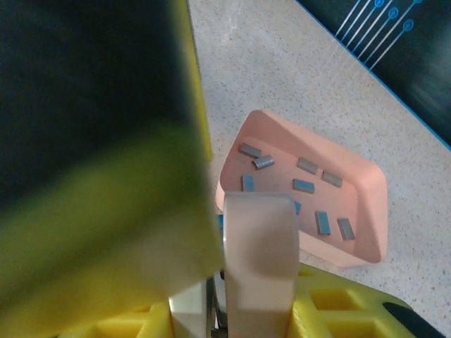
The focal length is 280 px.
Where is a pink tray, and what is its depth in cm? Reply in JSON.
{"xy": [361, 201], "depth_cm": 34.2}
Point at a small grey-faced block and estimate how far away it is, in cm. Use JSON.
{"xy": [328, 177], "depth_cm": 35.0}
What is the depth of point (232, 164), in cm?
32.3
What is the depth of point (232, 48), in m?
0.45
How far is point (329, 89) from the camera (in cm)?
46.6
